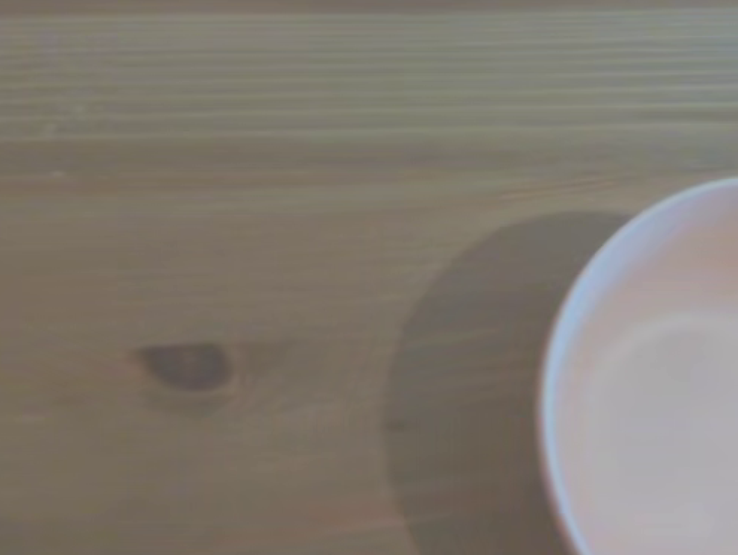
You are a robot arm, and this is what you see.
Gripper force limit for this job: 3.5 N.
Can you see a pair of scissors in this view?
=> No, there are no scissors.
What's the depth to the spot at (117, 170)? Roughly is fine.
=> Approximately 27 centimeters
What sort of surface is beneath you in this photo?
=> It is a brownish wooden surface with visible grain and a dark knot.
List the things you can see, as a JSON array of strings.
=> ["white bowl", "wooden surface"]
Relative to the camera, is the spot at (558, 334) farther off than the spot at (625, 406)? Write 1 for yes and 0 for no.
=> 0
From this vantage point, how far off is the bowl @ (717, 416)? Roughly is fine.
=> Approximately 27 centimeters
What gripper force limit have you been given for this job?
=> 3.5 N
